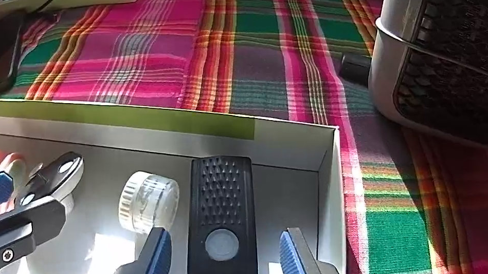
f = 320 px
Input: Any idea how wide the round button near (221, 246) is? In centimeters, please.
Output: 1.3 cm
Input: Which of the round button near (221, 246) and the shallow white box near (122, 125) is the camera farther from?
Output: the shallow white box
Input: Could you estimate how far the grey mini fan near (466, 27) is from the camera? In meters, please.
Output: 0.111 m
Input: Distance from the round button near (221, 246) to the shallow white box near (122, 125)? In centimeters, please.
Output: 8.1 cm
